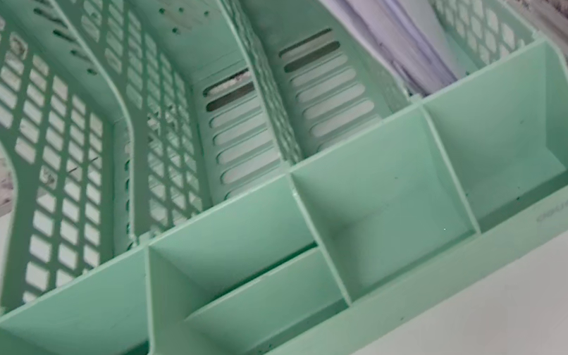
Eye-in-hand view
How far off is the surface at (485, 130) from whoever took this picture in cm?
28.0 centimetres
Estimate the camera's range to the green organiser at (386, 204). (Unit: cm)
30.2 centimetres
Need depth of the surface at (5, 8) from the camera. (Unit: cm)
45.2 centimetres
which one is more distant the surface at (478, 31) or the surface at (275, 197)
the surface at (478, 31)
